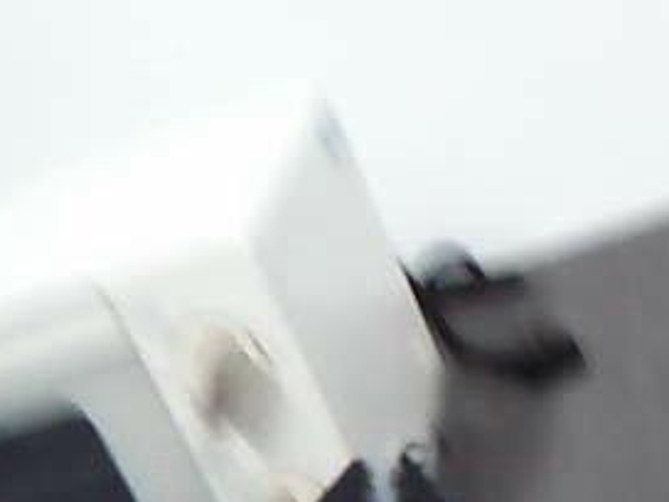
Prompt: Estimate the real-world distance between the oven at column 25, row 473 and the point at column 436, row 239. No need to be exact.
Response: The distance is about 41 centimetres.

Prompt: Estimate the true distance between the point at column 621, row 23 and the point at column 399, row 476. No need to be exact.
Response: About 66 centimetres.

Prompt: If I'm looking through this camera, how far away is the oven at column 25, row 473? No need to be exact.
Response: Close to 49 centimetres.

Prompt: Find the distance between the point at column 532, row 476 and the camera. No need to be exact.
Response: 57 centimetres from the camera.

